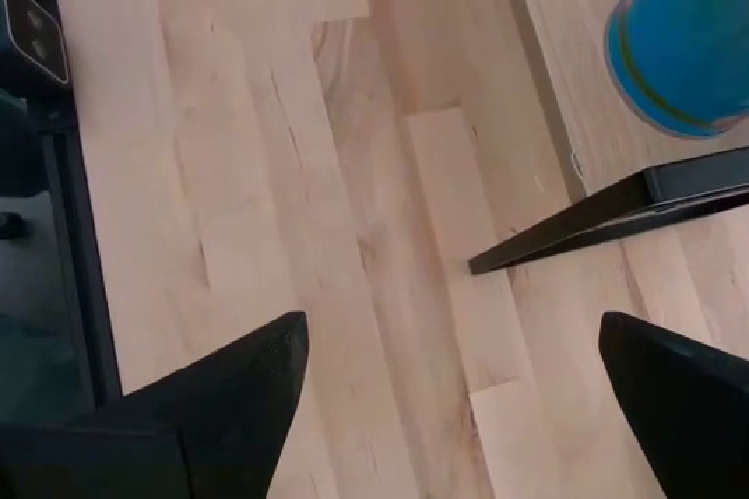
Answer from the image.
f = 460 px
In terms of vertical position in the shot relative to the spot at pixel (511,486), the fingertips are further up.
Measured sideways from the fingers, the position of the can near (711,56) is 3.1 inches to the right.
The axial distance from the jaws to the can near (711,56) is 2.1 inches.
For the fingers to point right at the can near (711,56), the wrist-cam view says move up.
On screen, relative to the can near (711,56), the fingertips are lower.
